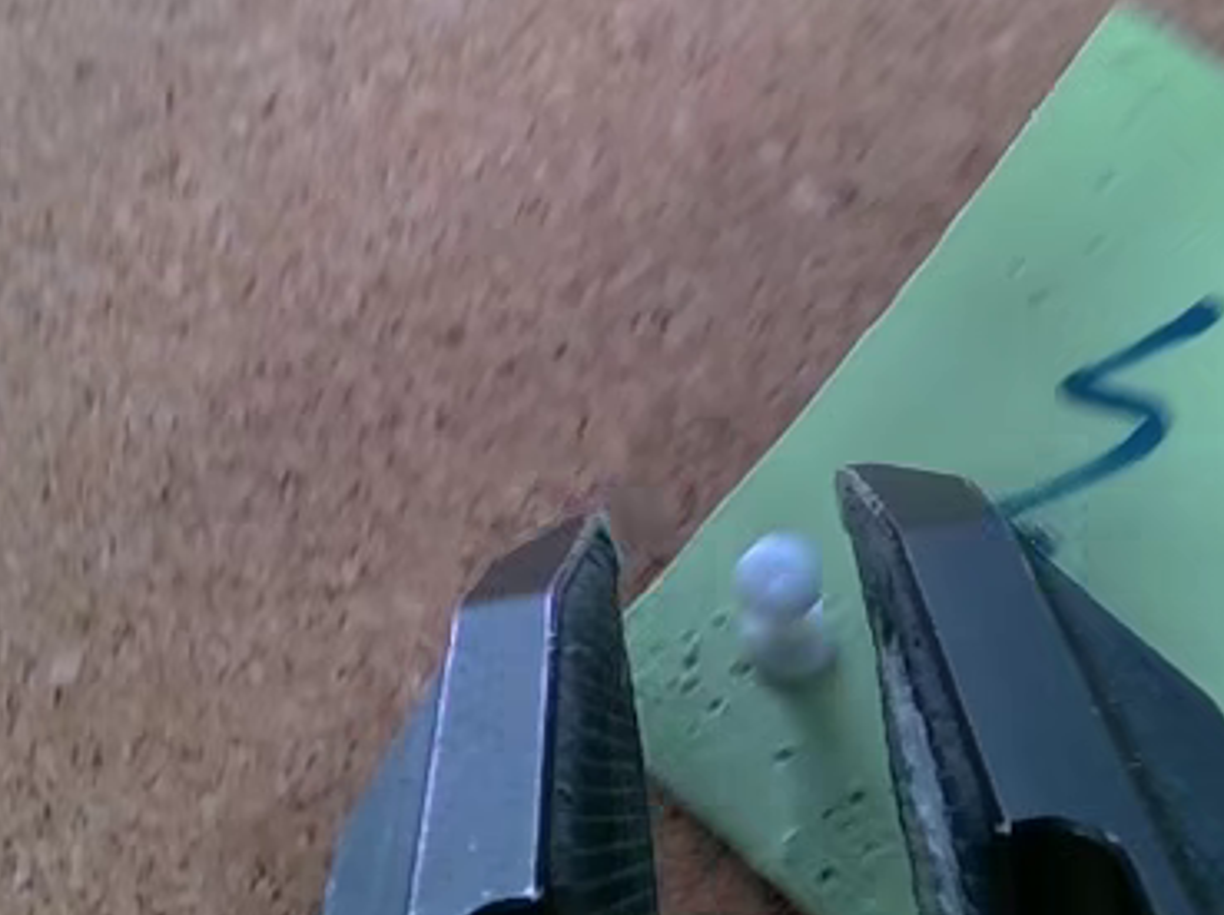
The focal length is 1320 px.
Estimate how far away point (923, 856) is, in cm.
7.9
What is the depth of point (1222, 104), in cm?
13.6
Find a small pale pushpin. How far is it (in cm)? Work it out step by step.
Position in the image: (784, 634)
Opposite edges: (767, 535), (794, 682)
Size in pixels = sqrt((794 - 767)^2 + (682 - 535)^2) = 149 px
Actual size: about 1.3 cm
Distance from the camera = focal length * actual size / size in pixels = 1320 * 1.3 / 149 = 11.5 cm
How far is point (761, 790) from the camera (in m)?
0.114
